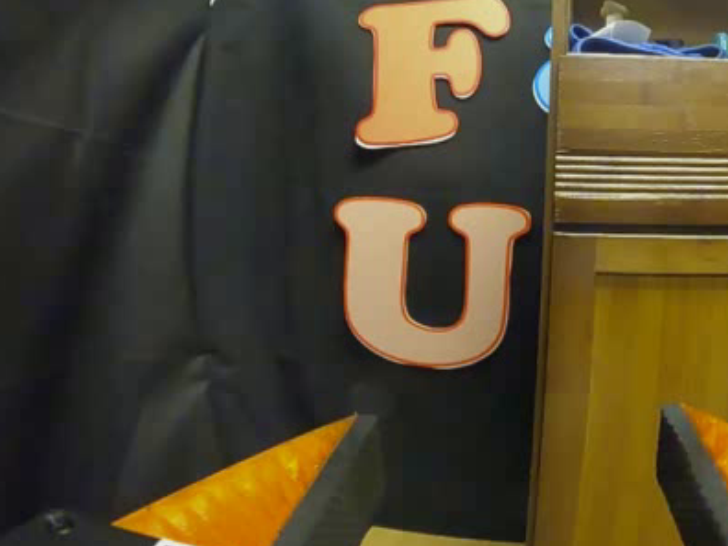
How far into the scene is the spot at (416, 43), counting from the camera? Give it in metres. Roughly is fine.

0.94

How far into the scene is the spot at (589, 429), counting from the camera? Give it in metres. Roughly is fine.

0.41

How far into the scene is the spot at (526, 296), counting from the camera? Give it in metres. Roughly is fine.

0.93

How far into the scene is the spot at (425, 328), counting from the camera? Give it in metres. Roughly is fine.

0.99

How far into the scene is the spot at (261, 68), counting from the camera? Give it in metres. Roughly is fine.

1.02

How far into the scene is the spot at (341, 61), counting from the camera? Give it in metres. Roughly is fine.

0.99

